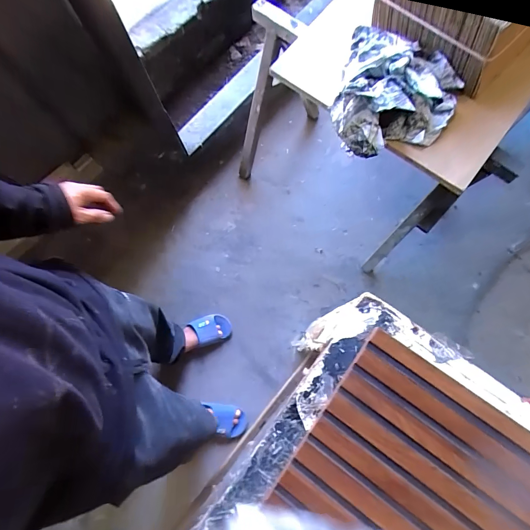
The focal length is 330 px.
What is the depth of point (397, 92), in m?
0.71
